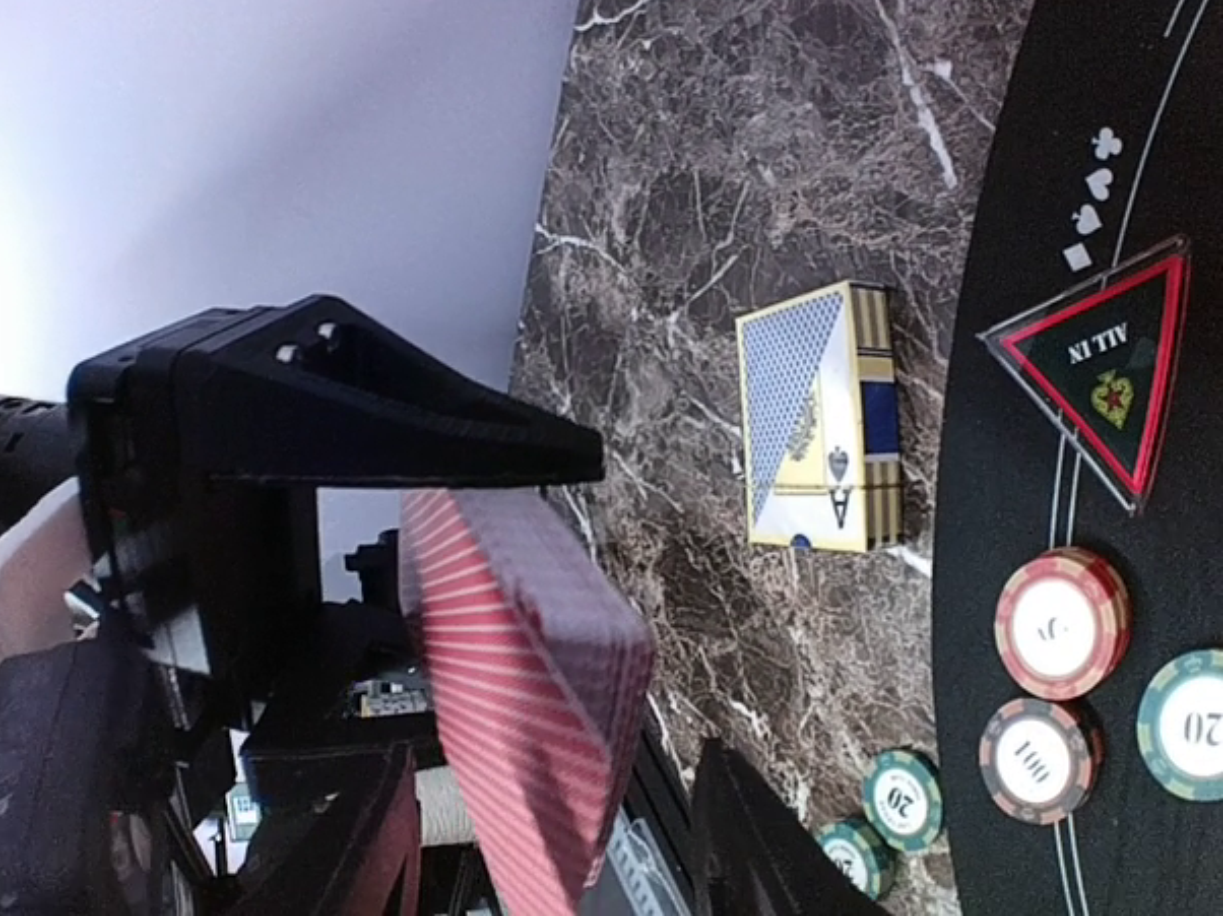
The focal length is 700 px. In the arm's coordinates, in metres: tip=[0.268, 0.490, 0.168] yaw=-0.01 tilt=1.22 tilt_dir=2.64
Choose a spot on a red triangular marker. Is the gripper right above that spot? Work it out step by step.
Red triangular marker: pixel (1093, 352)
Where the gripper would land: (556, 782)
Error right in the image: about 0.009 m
Error up in the image: about 0.072 m
Image right, in the arm's axes = (cos(yaw), sin(yaw)) = (cos(-0.01), sin(-0.01)) = (1.000, -0.010)
Image up, in the arm's axes = (-sin(yaw), cos(yaw)) = (0.010, 1.000)
Move = error right * image right + error up * image up = 0.009 * (1.000, -0.010) + 0.072 * (0.010, 1.000) = (0.010, 0.072) m
Goal = tip + move = (0.268, 0.490) + (0.010, 0.072) = (0.278, 0.562) m
Length of the move = sqrt(0.010^2 + 0.072^2) = 0.073 m
Lined up (within 0.02 m)? 0.073 >= 0.02, so no
